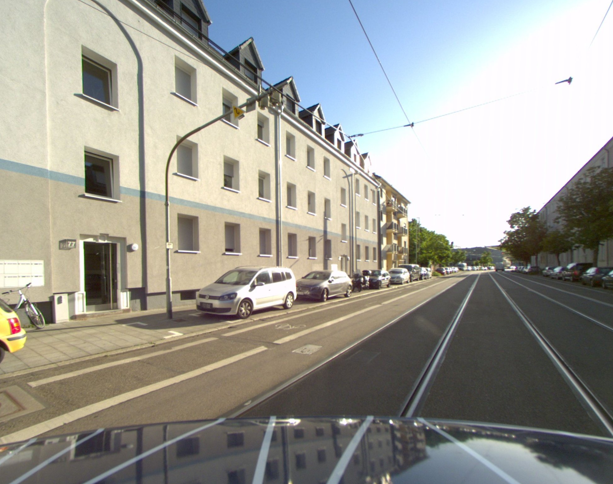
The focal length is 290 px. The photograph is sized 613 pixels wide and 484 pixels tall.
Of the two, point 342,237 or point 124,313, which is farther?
point 342,237

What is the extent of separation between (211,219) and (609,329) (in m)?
13.1

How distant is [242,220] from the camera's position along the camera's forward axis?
14.1 meters

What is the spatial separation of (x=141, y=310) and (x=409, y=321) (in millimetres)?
9031

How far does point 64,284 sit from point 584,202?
117ft

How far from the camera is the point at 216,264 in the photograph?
12298 millimetres

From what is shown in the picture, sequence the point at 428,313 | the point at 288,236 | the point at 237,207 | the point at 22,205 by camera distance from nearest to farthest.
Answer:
the point at 22,205 < the point at 428,313 < the point at 237,207 < the point at 288,236

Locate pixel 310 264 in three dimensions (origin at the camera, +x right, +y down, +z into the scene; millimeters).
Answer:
(184, 1579, 19837)

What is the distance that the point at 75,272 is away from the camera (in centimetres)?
761

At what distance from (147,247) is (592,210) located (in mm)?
34068

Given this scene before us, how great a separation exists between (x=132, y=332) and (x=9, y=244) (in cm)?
371

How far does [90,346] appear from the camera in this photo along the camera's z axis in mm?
5655

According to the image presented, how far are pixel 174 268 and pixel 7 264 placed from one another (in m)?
4.82

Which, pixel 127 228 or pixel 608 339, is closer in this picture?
pixel 608 339

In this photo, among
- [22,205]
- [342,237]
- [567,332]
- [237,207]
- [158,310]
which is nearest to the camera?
[22,205]

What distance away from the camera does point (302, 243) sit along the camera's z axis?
18969 mm

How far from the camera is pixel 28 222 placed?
267 inches

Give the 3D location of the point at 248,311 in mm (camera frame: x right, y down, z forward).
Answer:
(-1848, 2203, 8722)

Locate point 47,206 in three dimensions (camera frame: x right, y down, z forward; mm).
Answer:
(-7096, -1012, 7216)

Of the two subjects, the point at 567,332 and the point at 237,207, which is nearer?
the point at 567,332

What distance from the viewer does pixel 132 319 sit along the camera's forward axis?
28.1 ft

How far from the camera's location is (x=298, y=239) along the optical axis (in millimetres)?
17409

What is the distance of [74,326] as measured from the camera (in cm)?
733
